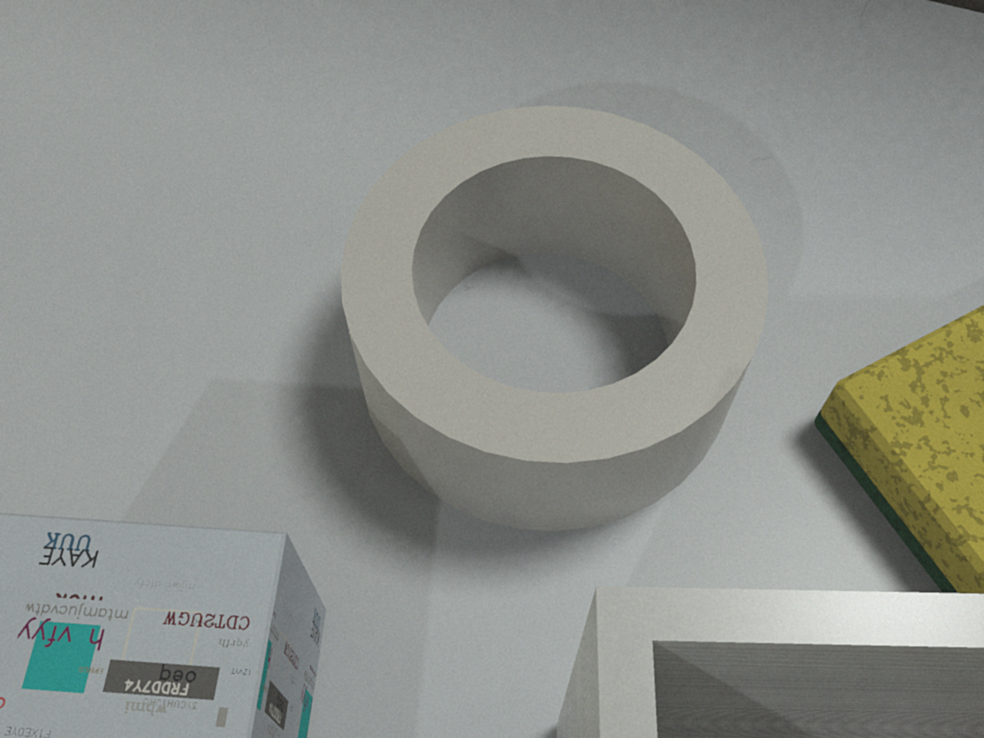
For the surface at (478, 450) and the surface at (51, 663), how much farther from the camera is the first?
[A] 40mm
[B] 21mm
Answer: A
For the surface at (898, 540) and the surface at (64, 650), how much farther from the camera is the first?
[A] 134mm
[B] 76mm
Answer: B
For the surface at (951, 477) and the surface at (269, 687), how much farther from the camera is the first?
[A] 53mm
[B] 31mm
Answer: A
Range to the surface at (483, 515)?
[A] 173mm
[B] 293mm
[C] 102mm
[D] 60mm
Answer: B
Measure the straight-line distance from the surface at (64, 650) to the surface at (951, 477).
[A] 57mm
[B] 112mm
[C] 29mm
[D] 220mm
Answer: D
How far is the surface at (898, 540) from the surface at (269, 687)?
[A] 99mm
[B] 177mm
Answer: B
